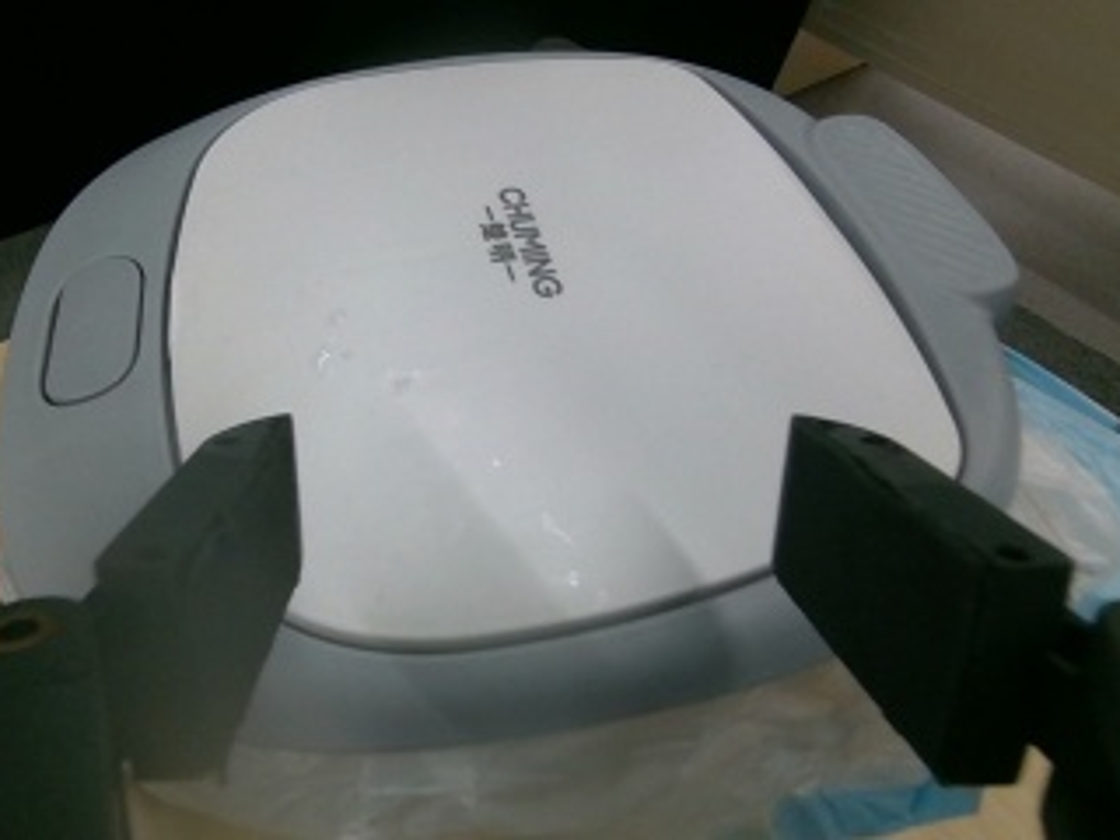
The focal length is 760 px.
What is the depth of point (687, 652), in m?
0.120
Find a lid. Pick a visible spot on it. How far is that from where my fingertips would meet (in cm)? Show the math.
Where the fingertips would meet: pixel (531, 463), depth: about 11.2 cm
Lid: pixel (516, 271), depth: about 16.3 cm
Ahead = object depth - fingertip depth = 16.3 - 11.2 = 5.1 cm
Right of the fingertips: about 0.1 cm
Down from the fingertips: about -3.8 cm
Straight-line distance = sqrt(ahead^2 + right^2 + down^2) = sqrt(5.1^2 + 0.1^2 + (-3.8)^2) = 6.4 cm
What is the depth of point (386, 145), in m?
0.192
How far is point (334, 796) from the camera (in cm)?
12.3
